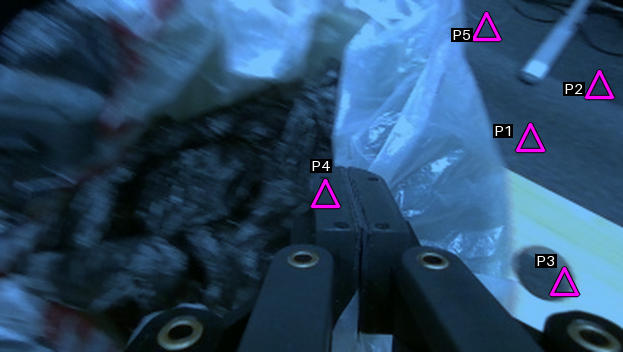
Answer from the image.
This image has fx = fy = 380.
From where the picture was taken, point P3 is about 32 cm away.
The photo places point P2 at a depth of 133 cm.
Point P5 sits 150 cm from the camera.
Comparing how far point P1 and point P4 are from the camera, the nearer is point P4.
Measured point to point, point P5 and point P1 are 56 cm apart.
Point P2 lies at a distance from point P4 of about 163 cm.
